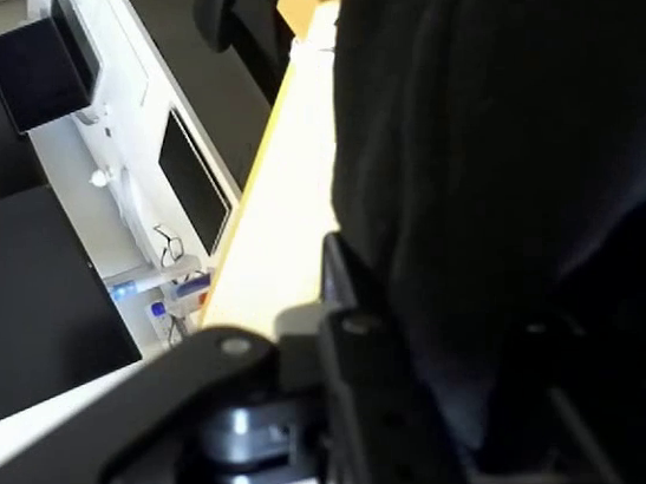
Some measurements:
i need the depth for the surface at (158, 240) 2.09 meters
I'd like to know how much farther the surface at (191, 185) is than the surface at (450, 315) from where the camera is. 1.76 meters
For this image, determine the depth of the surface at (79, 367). 1.81 meters
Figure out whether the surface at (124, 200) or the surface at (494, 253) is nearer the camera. the surface at (494, 253)
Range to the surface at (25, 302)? 1.88 meters
